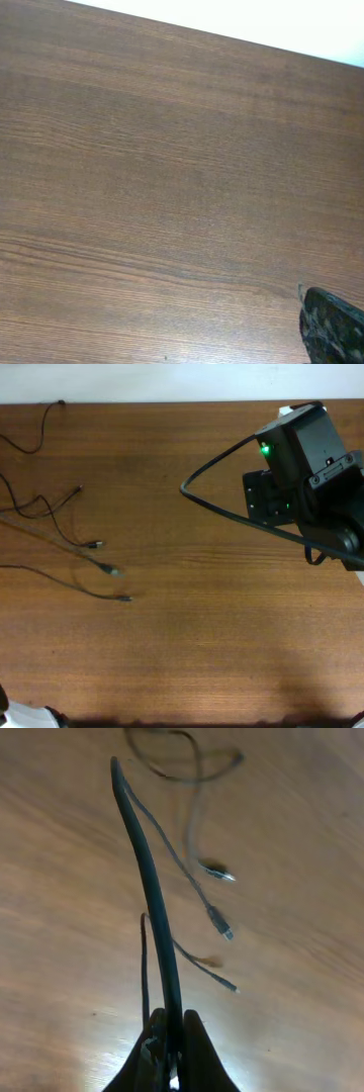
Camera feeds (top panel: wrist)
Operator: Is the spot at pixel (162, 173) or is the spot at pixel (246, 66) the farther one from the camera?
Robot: The spot at pixel (246, 66).
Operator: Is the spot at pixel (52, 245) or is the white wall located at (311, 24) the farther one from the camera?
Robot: The white wall located at (311, 24).
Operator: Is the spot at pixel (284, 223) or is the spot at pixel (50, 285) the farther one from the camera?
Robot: The spot at pixel (284, 223).
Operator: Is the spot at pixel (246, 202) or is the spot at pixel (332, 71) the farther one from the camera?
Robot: The spot at pixel (332, 71).
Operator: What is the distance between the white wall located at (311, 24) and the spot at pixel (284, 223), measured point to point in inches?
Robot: Approximately 12.8 in.
